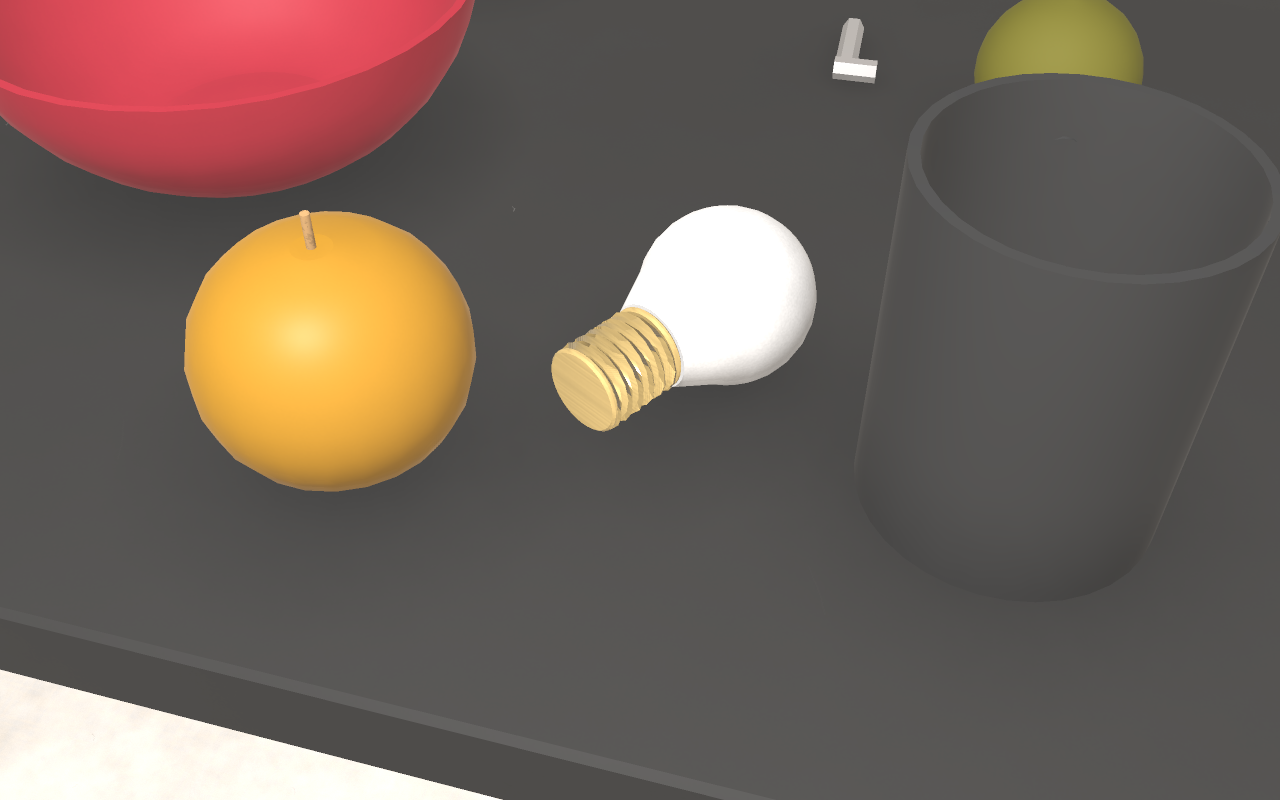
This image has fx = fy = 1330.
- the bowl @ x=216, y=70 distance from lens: 20.1 inches
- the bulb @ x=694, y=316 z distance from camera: 14.0 inches
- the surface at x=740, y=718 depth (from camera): 12.2 inches
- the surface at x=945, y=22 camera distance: 21.7 inches
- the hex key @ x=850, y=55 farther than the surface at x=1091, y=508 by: 8.1 inches
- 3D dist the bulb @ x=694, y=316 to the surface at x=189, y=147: 6.4 inches
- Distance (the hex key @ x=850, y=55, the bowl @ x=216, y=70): 9.7 inches
